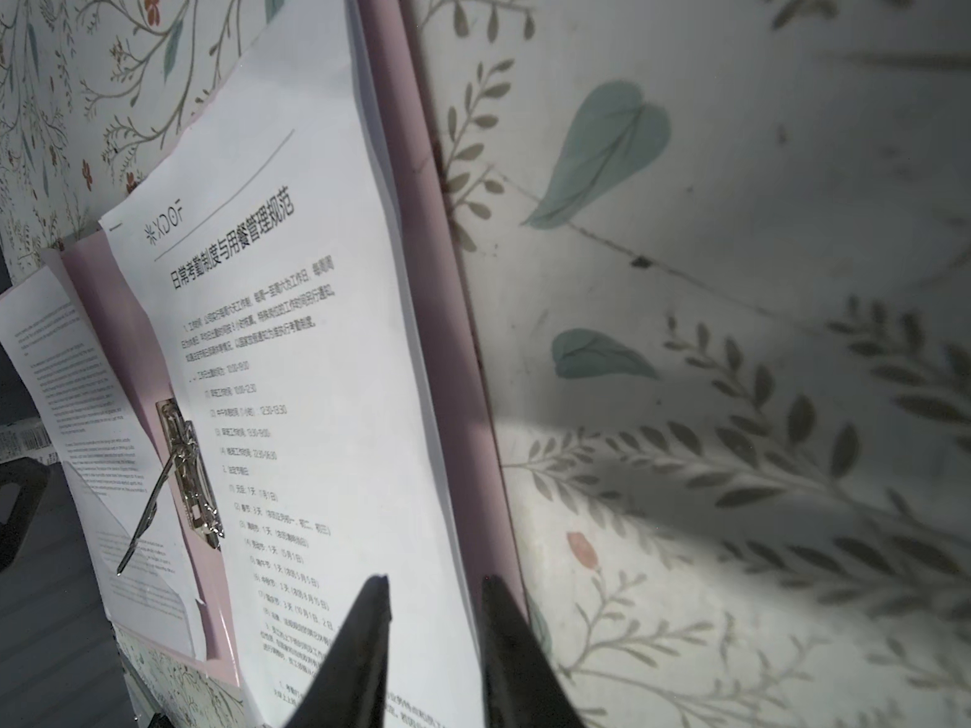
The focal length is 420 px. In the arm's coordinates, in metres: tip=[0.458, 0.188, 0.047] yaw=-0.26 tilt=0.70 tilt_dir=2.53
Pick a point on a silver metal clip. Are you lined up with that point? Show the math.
Silver metal clip: pixel (182, 462)
Where the gripper would land, going straight down: (503, 525)
Offset right in the picture: about -0.218 m
Offset up in the picture: about -0.047 m, after correcting for the viewing angle (in raw pixels, the point is above the landing spot)
Picture right, in the arm's axes = (cos(yaw), sin(yaw)) = (cos(-0.26), sin(-0.26)) = (0.966, -0.257)
Picture up, in the arm's axes = (-sin(yaw), cos(yaw)) = (0.257, 0.966)
Move = offset right * picture right + offset up * picture up = -0.218 * (0.966, -0.257) + (-0.047) * (0.257, 0.966) = (-0.223, 0.011) m
Target = tip + move = (0.458, 0.188) + (-0.223, 0.011) = (0.235, 0.199) m
Length of the move = sqrt((-0.223)^2 + 0.011^2) = 0.223 m
Lined up (within 0.02 m)? 0.223 >= 0.02, so no
